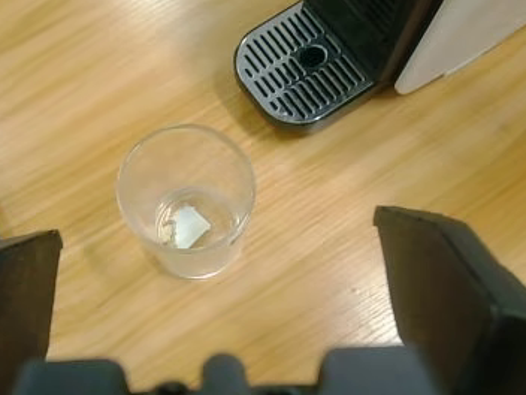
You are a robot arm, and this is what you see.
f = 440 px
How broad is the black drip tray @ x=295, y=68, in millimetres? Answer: About 73 millimetres across.
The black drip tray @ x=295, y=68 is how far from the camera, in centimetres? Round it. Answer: I'd estimate 31 centimetres.
